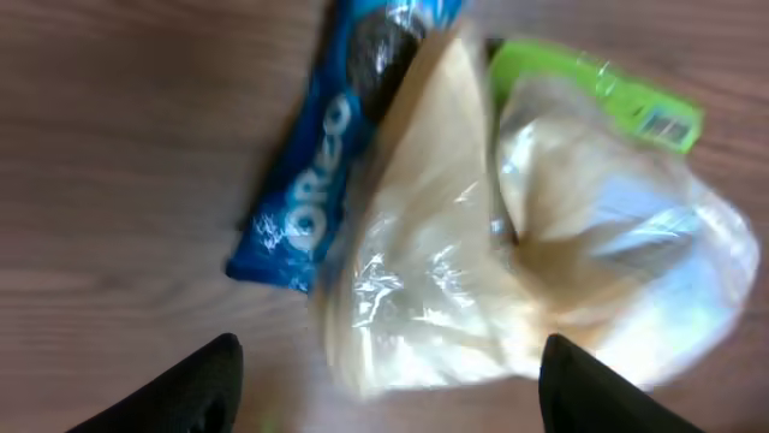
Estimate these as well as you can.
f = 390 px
Do we move right or left to line up with the green packet? right
In the wrist cam, what up/down offset separates the end effector's pointing axis from the green packet? Give it in cm. up 3.0 centimeters
how much further does the gripper need to advance to be level with the green packet
Give it in cm. 14.2 centimeters
